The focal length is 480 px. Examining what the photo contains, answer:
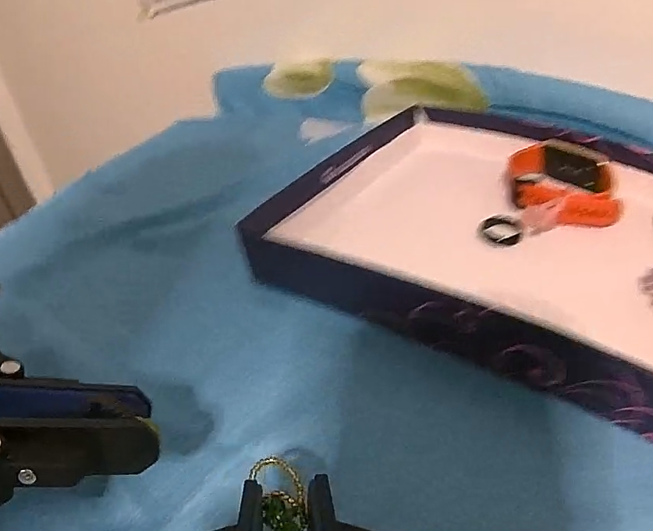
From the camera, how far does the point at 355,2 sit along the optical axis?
40.5cm

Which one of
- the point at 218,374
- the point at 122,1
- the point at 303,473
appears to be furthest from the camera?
the point at 122,1

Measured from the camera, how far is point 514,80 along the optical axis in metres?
0.34

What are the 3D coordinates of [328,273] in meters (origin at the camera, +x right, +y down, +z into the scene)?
(0.001, 0.003, 0.196)

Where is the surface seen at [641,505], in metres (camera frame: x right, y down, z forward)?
(0.102, 0.067, 0.113)

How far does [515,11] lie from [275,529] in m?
0.39

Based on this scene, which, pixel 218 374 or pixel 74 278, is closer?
pixel 218 374

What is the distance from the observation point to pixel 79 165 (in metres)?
0.99

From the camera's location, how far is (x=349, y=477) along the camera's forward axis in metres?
0.14

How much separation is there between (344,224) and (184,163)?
0.19 m

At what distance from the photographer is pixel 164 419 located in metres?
0.17

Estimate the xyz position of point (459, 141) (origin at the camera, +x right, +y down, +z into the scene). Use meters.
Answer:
(0.091, -0.089, 0.318)

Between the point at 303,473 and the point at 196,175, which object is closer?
the point at 303,473

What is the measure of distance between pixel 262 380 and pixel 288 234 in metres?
0.09

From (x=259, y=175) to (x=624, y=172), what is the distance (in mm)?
243

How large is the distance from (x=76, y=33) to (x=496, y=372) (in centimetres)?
85.3

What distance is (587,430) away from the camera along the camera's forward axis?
139 millimetres

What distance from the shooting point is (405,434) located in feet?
0.50

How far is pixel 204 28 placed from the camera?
53.2 cm

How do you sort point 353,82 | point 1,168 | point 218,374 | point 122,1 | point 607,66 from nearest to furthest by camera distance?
point 218,374, point 607,66, point 353,82, point 122,1, point 1,168

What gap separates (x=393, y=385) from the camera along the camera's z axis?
0.17m

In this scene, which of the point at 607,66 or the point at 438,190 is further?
the point at 607,66

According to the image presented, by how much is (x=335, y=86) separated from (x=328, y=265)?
0.31 m
